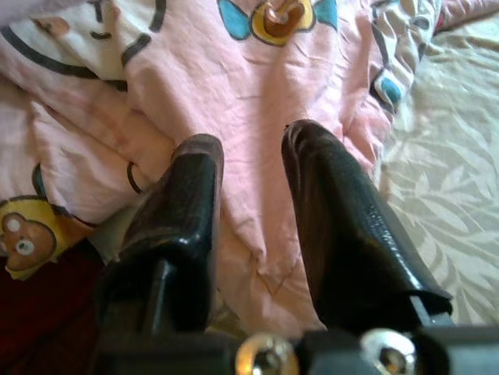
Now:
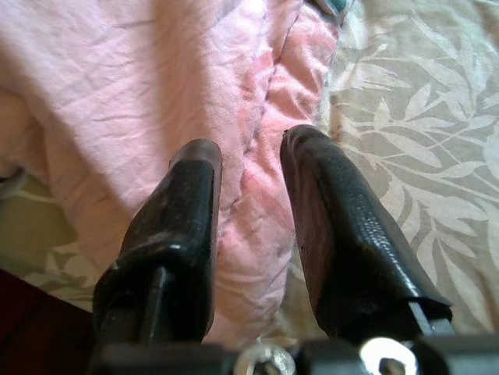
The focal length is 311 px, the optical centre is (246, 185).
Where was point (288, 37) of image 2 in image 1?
[354, 118]
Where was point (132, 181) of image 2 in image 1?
[240, 205]
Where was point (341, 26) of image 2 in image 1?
[395, 113]
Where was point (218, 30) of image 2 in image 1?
[310, 111]
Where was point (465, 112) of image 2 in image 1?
[491, 193]
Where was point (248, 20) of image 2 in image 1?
[329, 105]
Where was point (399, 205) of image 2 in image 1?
[432, 256]
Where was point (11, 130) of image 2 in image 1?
[157, 158]
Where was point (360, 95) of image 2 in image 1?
[406, 167]
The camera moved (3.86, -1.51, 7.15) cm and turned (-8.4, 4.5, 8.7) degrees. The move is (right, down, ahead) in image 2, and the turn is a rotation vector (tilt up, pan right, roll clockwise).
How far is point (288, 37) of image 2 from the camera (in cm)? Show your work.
Match in image 1: (354, 118)
Lens distortion: small
Corrected for the turn = (354, 118) rotated by (8.4, -4.5, -8.7) degrees = (317, 56)
Shift in x = 317 - 288 = 29 px
Pixels from centre = 317 - 246 = 71 px
Depth = (focal length · move right - pixels from centre · move ahead) / shift = (311 · 3.86 - 71 · 7.15) / 29 = (1200.46 - 507.65) / 29 = 692.81 / 29 = 23.9 cm
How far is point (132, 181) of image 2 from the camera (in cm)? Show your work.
Match in image 1: (240, 205)
Lens distortion: small
Corrected for the turn = (240, 205) rotated by (8.4, -4.5, -8.7) degrees = (215, 162)
Shift in x = 215 - 132 = 83 px
Pixels from centre = 215 - 246 = -31 px
Depth = (focal length · move right - pixels from centre · move ahead) / shift = (311 · 3.86 - (-31) · 7.15) / 83 = (1200.46 - (-221.65)) / 83 = 1422.11 / 83 = 17.1 cm
